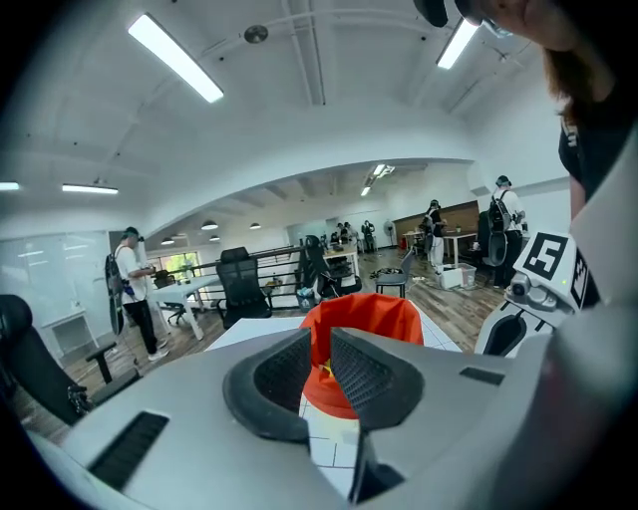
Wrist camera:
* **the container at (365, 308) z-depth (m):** 0.25
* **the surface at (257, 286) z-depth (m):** 1.75
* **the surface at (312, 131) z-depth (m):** 2.02
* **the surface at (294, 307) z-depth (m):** 2.33
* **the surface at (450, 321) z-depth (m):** 1.30
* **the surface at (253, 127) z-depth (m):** 2.04
